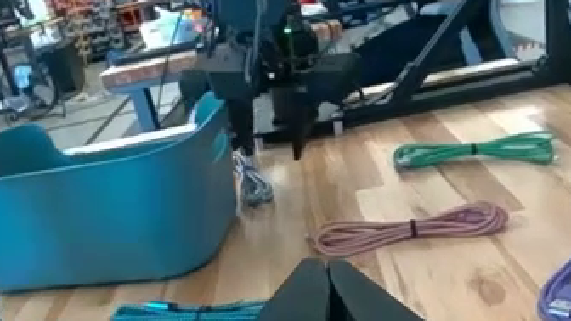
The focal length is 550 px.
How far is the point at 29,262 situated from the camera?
0.460 m

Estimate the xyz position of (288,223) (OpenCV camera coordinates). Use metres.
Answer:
(0.002, 0.061, 0.530)

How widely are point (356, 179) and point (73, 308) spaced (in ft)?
1.018

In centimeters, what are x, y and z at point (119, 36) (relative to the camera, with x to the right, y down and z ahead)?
(-151.2, -112.2, 508.2)

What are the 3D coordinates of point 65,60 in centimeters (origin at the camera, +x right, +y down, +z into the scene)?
(-200.0, -90.4, 503.5)

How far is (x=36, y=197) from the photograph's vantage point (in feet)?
1.383

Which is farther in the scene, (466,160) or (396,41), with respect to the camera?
(396,41)

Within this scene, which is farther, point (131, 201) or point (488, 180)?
point (488, 180)

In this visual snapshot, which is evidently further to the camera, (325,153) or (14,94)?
(14,94)

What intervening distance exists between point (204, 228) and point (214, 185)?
3.9 centimetres

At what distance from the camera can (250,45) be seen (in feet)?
1.633

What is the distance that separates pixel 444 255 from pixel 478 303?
0.065 meters

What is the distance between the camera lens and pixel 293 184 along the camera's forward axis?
617 mm

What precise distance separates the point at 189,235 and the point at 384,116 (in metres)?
0.394

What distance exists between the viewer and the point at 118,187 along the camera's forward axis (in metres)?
0.417

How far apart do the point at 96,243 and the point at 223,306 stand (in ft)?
0.413

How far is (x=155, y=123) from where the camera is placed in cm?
190.8

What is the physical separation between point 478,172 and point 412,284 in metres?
0.203

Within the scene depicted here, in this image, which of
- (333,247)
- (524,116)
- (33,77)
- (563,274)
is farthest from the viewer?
(33,77)

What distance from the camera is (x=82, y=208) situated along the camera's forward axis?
1.398ft

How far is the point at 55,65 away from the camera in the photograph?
5.010m

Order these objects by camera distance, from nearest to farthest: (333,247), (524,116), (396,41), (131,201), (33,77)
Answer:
(131,201) → (333,247) → (524,116) → (396,41) → (33,77)

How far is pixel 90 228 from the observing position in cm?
43.6
